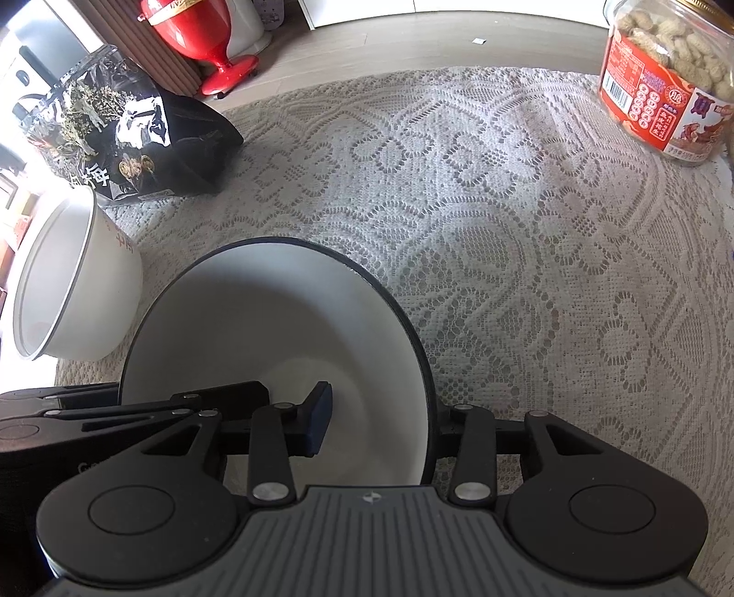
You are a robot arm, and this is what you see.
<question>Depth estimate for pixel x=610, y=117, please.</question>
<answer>The camera is separated from pixel x=610, y=117 by 197 mm.</answer>
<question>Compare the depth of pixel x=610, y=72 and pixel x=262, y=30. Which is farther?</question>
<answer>Of pixel x=610, y=72 and pixel x=262, y=30, the one sitting further away is pixel x=262, y=30.</answer>
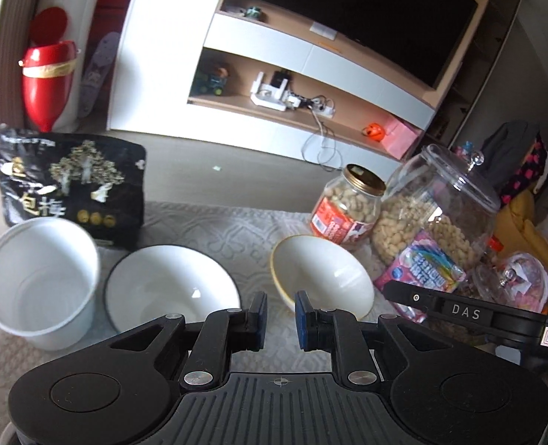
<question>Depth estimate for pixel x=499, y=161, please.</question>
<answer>The camera is separated from pixel x=499, y=161 by 1100 mm.</answer>
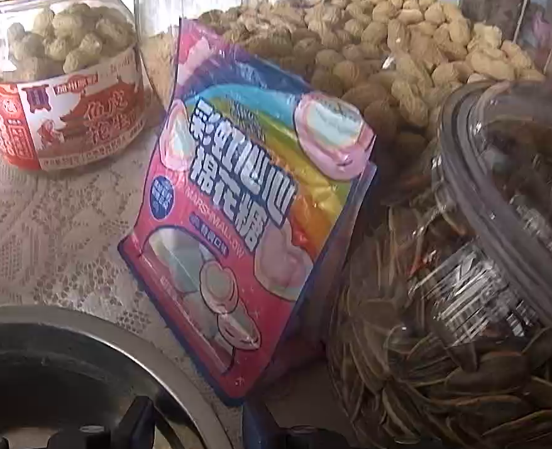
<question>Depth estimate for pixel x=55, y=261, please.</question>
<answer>The camera is separated from pixel x=55, y=261 by 250 mm.</answer>
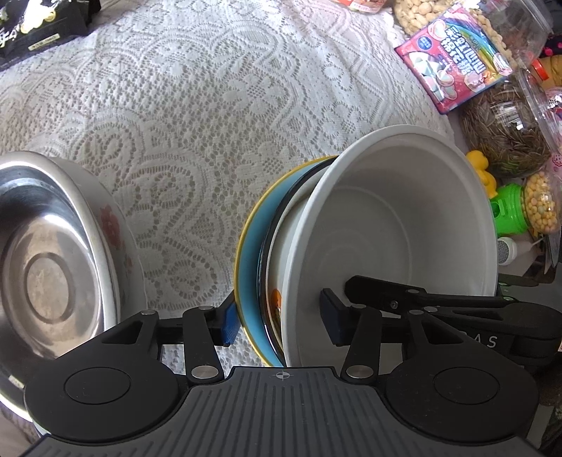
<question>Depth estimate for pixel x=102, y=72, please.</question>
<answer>The camera is separated from pixel x=102, y=72 by 183 mm.</answer>
